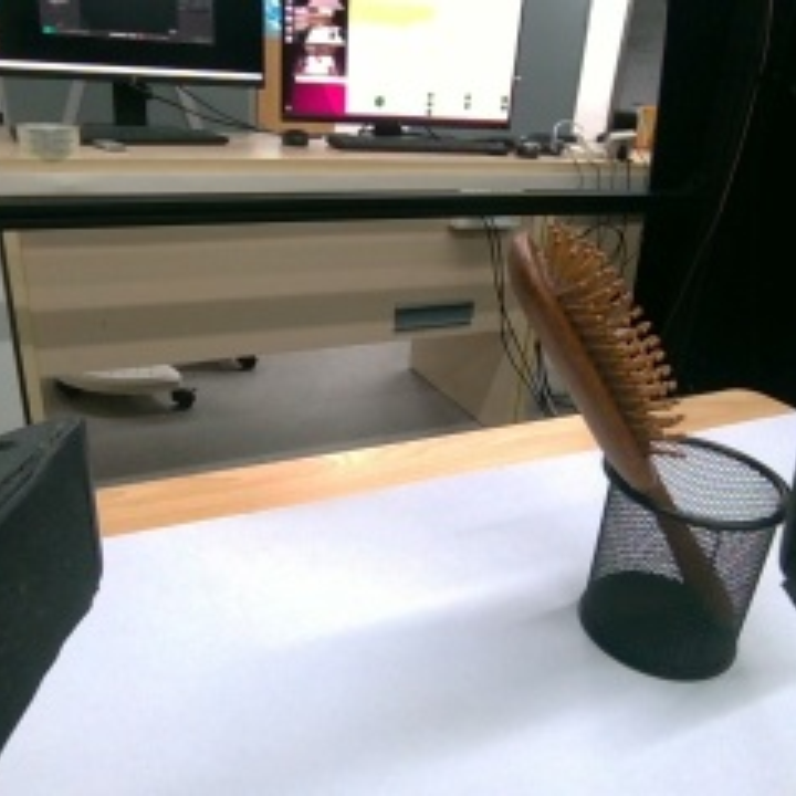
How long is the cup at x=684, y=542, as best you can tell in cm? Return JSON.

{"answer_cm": 12.6}

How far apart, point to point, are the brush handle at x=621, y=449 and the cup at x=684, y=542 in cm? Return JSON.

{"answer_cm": 5.6}

